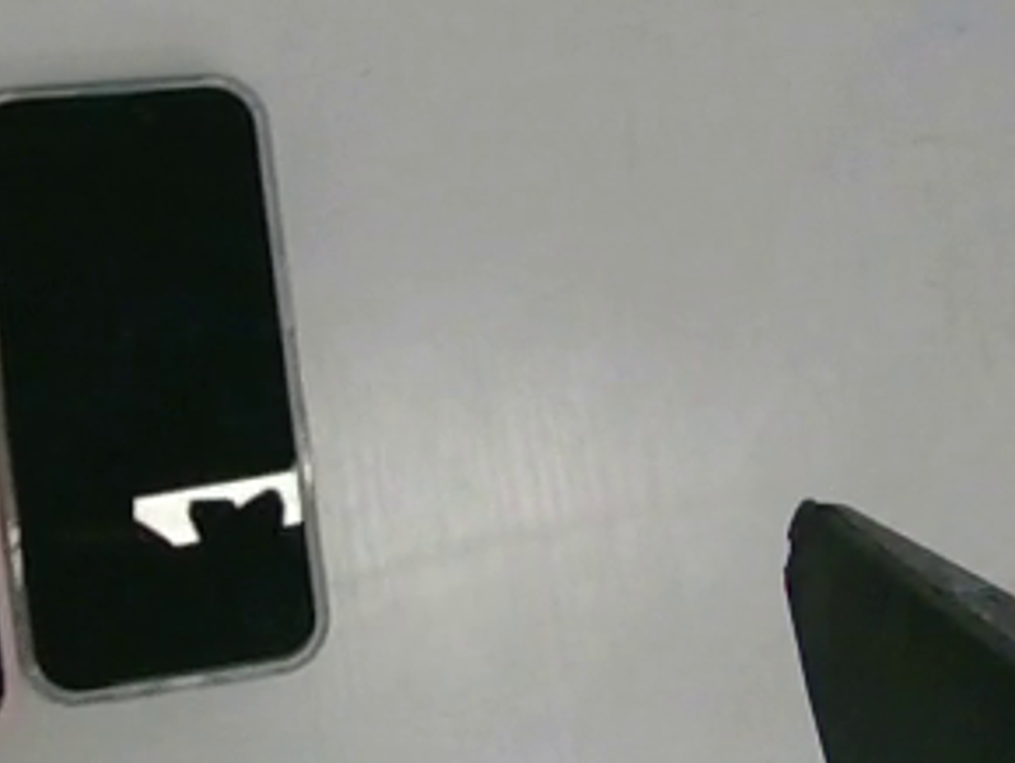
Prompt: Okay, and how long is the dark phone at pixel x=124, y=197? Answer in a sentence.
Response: The overall length of the dark phone at pixel x=124, y=197 works out to 14.7 centimeters.

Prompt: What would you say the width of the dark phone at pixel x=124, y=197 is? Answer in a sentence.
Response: A gripper closing on the dark phone at pixel x=124, y=197 needs an opening of about 7.1 centimeters.

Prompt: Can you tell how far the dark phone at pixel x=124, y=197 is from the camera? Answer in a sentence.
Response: The distance between the lens and the dark phone at pixel x=124, y=197 is 34.2 centimeters.

